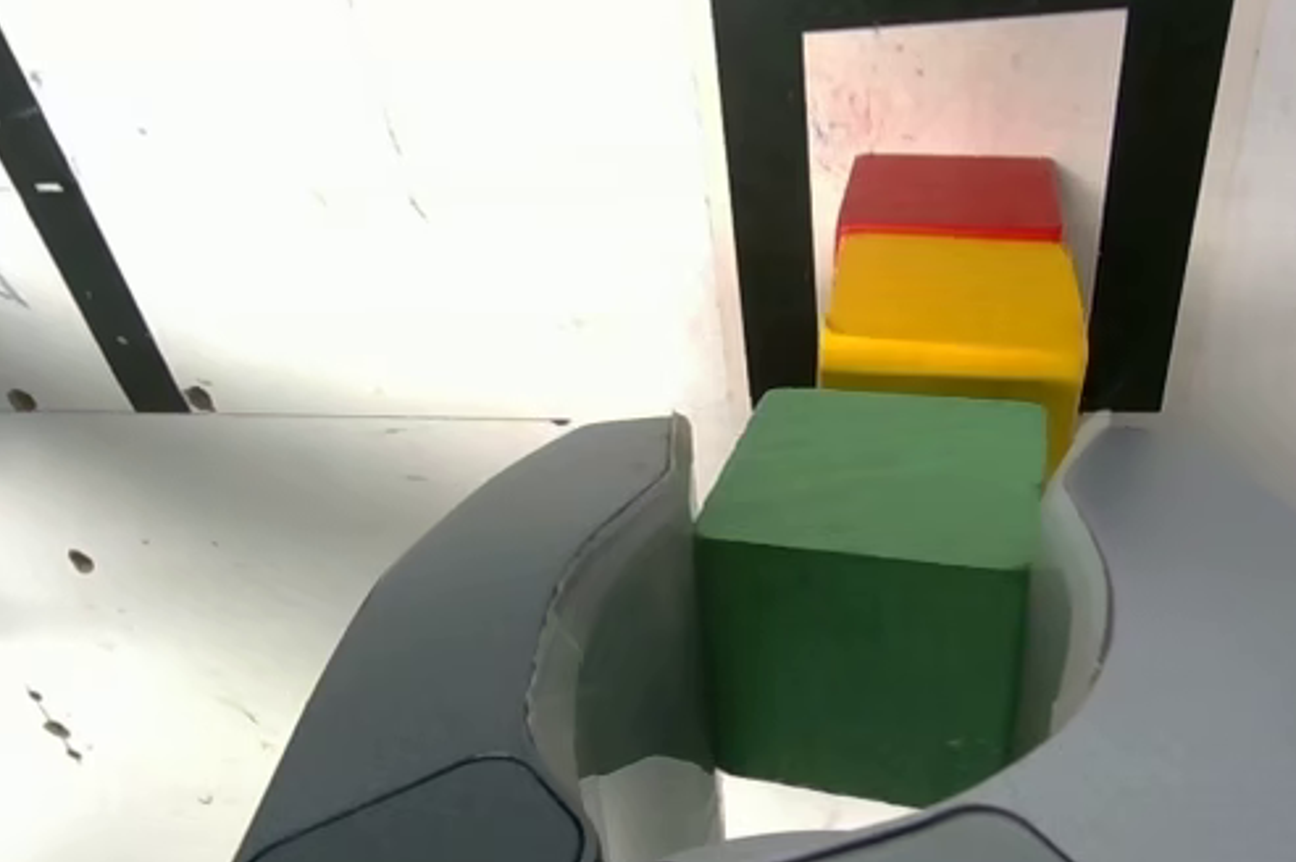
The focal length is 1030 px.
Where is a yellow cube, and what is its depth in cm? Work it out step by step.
Position in the image: (955, 327)
Edges: (829, 313), (1084, 361)
Size in pixels = sqrt((1084 - 829)**2 + (361 - 313)**2) = 259 px
True size ~ 3.9 cm
Depth = focal length * true size / size in pixels = 1030 * 3.9 / 259 = 15.5 cm
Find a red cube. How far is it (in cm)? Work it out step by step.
Position in the image: (947, 193)
Edges: (842, 199), (1060, 197)
Size in pixels = sqrt((1060 - 842)**2 + (199 - 197)**2) = 218 px
True size ~ 4.1 cm
Depth = focal length * true size / size in pixels = 1030 * 4.1 / 218 = 19.4 cm
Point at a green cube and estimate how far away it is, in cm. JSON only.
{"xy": [876, 587], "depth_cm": 11.3}
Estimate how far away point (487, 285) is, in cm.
25.5
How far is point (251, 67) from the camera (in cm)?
23.2
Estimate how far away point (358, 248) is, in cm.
25.6
